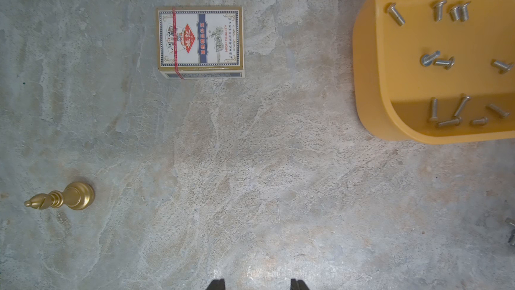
Question: In image terms, is the short screw at pixel x=391, y=9 left of the end effector?
Answer: No

Question: What's the camera's distance to the box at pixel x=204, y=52? Give it in inches.
Answer: About 7.8 inches

Question: State whether the box appears left or right of the gripper.
Answer: Left

Question: Tell me the distance from the camera to the short screw at pixel x=391, y=9. Give it in inches.
Answer: About 8.2 inches

